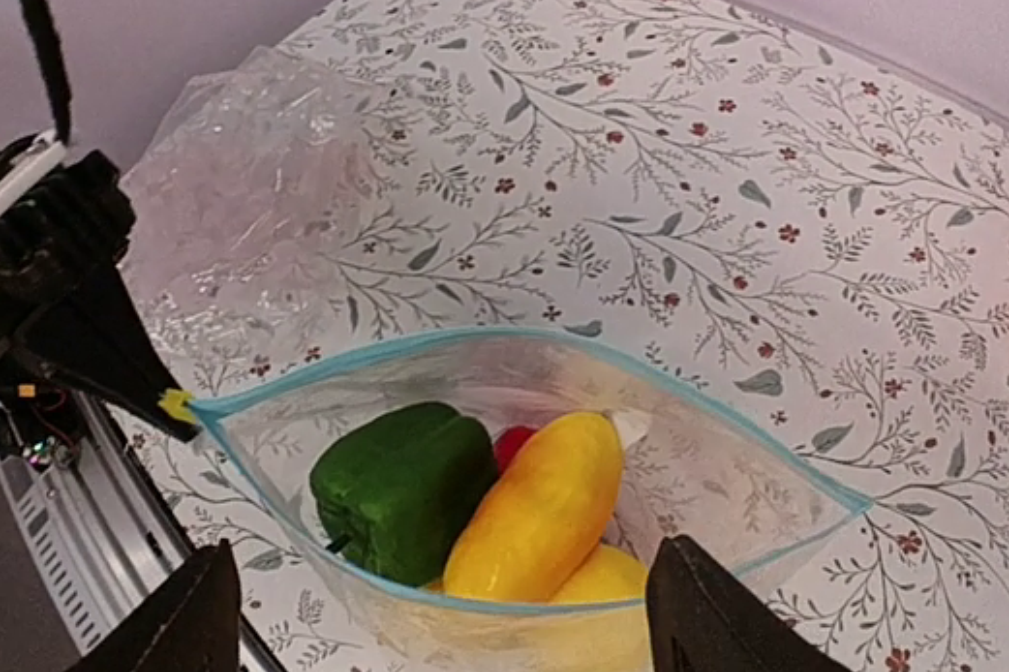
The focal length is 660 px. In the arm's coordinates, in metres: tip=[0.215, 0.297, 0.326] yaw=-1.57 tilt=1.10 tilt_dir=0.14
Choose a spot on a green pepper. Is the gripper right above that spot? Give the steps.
Green pepper: pixel (399, 485)
Where the gripper would land: (586, 631)
Gap right in the picture: about -0.071 m
Gap up in the picture: about 0.070 m
Picture right, in the arm's axes = (cos(yaw), sin(yaw)) = (cos(-1.57), sin(-1.57)) = (0.001, -1.000)
Picture up, in the arm's axes = (-sin(yaw), cos(yaw)) = (1.000, 0.001)
Move = gap right * picture right + gap up * picture up = -0.071 * (0.001, -1.000) + 0.070 * (1.000, 0.001) = (0.070, 0.071) m
Target = tip + move = (0.215, 0.297) + (0.070, 0.071) = (0.285, 0.368) m
Length of the move = sqrt(0.070^2 + 0.071^2) = 0.100 m
Lined up (within 0.02 m)? 0.100 >= 0.02, so no
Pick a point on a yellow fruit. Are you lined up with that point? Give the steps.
Yellow fruit: pixel (541, 521)
Where the gripper would land: (586, 631)
Gap right in the picture: about -0.010 m
Gap up in the picture: about 0.051 m
Picture right, in the arm's axes = (cos(yaw), sin(yaw)) = (cos(-1.57), sin(-1.57)) = (0.001, -1.000)
Picture up, in the arm's axes = (-sin(yaw), cos(yaw)) = (1.000, 0.001)
Move = gap right * picture right + gap up * picture up = -0.010 * (0.001, -1.000) + 0.051 * (1.000, 0.001) = (0.051, 0.010) m
Target = tip + move = (0.215, 0.297) + (0.051, 0.010) = (0.266, 0.307) m
Length of the move = sqrt(0.051^2 + 0.010^2) = 0.052 m
Lined up (within 0.02 m)? 0.052 >= 0.02, so no
